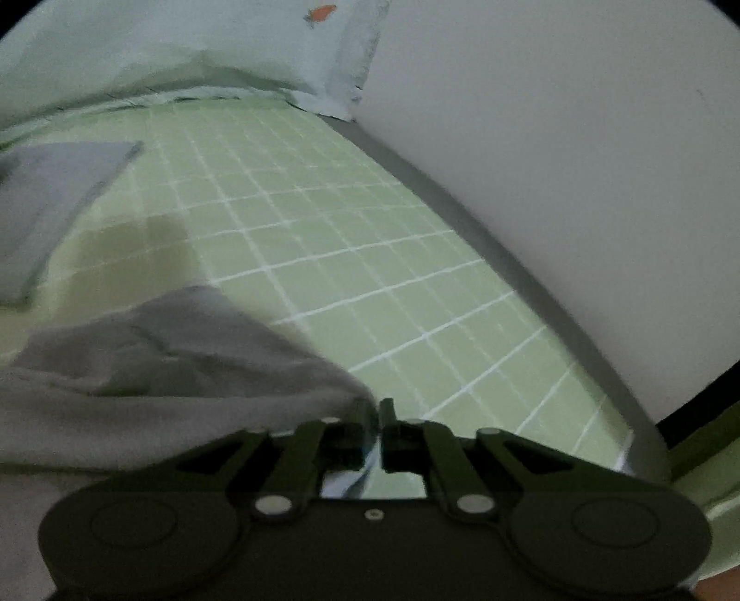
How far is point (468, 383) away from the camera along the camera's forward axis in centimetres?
25.7

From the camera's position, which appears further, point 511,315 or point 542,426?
point 511,315

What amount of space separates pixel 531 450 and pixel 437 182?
42.6 cm

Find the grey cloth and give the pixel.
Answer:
(51, 185)

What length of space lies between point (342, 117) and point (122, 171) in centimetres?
37.6

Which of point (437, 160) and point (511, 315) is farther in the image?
point (437, 160)

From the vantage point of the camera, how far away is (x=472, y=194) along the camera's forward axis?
39.4 cm

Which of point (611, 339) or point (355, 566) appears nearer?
point (355, 566)

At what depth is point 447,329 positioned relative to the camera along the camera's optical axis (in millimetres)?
286

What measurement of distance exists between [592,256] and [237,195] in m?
0.36

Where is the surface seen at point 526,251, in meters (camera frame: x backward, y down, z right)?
(-0.361, -0.077, 0.169)

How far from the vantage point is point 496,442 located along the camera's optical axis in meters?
0.08

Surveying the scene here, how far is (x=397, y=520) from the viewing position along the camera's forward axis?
0.05 m

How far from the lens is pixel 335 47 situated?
0.43m

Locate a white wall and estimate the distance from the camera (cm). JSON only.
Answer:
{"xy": [578, 162], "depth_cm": 27.5}

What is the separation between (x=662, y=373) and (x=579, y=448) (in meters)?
0.13

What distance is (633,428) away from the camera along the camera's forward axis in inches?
11.27

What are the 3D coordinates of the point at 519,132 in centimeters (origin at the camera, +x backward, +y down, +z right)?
(-31.5, -20.5, 15.6)

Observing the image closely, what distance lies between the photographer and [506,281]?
14.14 inches
